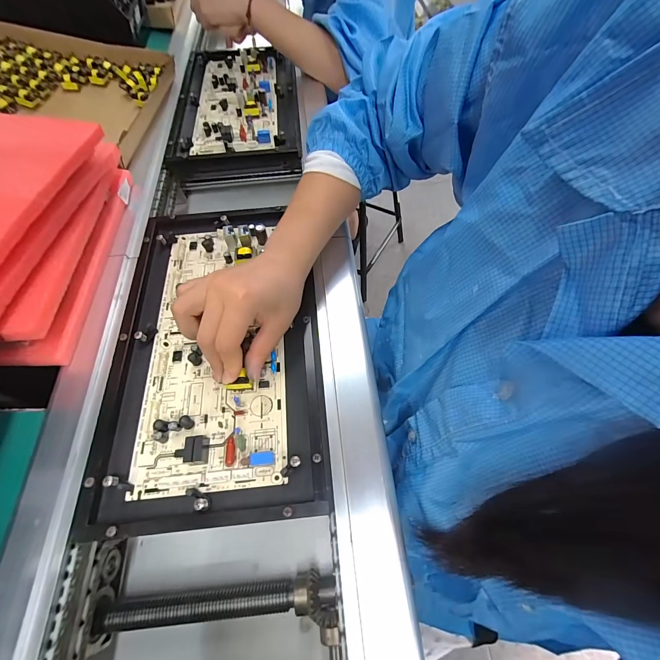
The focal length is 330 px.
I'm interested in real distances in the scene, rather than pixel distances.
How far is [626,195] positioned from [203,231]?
0.390m

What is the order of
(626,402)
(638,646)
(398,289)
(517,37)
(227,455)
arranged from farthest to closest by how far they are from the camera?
(398,289), (227,455), (517,37), (638,646), (626,402)

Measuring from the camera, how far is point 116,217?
0.397 meters

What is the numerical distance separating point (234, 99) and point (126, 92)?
0.166m

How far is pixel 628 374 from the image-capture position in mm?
131

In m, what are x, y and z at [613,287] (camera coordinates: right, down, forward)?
(0.128, -0.019, 0.148)

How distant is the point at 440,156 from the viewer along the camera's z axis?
0.270m

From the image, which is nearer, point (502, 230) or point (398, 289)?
point (502, 230)

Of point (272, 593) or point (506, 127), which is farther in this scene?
point (272, 593)

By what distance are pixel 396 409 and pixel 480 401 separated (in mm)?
124

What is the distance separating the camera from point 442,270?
24.0 cm

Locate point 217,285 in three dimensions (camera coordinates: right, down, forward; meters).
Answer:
(-0.089, -0.035, 0.260)

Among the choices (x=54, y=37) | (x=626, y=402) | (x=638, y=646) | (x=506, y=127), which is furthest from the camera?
(x=54, y=37)

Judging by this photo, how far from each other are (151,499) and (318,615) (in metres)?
0.170

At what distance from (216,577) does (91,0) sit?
836mm

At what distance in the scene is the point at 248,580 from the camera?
1.048 feet

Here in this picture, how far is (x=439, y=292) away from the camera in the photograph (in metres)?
0.246

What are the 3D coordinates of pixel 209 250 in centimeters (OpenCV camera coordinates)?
(-14.1, -9.3, 38.3)

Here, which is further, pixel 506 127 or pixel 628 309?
pixel 506 127

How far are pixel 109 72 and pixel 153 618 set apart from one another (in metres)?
0.742

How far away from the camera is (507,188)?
193 mm

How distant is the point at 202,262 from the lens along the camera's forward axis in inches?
14.96

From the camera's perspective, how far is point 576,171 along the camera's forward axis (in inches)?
6.36
